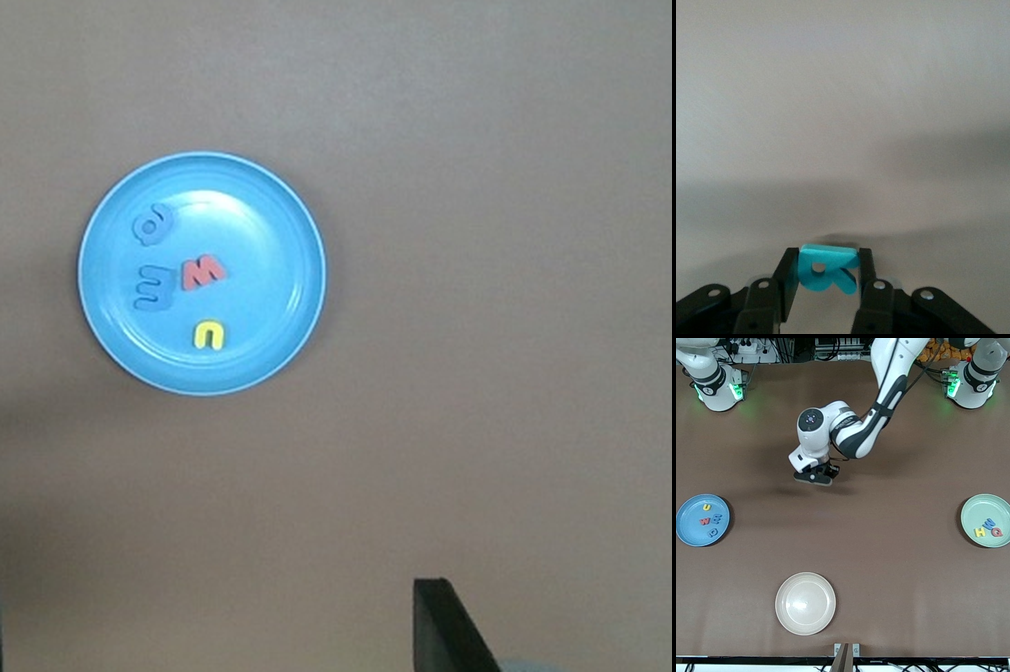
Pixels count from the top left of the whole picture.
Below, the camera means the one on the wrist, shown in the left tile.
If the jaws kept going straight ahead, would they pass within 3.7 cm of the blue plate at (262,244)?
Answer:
No
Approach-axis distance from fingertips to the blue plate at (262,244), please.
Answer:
About 42.7 cm
